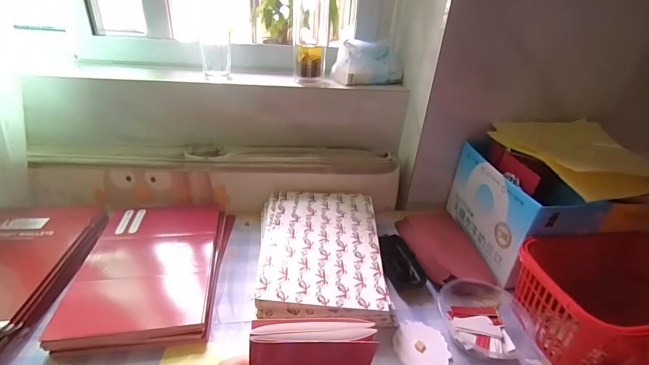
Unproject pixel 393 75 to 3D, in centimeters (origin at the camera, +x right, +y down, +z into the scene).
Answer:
(14.4, -22.2, 69.1)

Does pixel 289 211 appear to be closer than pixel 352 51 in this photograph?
Yes

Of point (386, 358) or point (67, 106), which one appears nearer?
point (386, 358)

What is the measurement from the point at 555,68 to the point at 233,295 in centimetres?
66.1

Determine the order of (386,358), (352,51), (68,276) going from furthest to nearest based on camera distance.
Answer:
(352,51) > (68,276) > (386,358)

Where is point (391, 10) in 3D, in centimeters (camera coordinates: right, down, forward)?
(14.6, -37.2, 71.8)

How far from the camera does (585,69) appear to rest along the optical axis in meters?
0.559

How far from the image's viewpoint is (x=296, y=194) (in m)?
0.632

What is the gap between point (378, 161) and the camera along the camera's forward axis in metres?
0.643

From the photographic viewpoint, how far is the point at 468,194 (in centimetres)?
61.3

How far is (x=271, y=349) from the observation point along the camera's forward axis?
0.273 meters

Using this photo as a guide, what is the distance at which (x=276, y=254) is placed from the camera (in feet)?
1.606

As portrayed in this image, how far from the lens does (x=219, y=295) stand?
0.483 meters

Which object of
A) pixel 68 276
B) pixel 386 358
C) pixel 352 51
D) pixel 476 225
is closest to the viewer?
pixel 386 358

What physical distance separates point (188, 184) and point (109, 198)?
0.475ft

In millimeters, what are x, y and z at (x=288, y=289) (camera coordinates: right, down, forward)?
(-48, 139, 434)

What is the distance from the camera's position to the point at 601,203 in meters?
0.457

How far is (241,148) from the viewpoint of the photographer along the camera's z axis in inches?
26.79

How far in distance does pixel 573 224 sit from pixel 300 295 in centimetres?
39.3

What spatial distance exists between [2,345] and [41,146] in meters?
0.389

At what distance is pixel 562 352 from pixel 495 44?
495 mm

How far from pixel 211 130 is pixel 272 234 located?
53.0cm

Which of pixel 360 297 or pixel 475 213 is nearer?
pixel 360 297
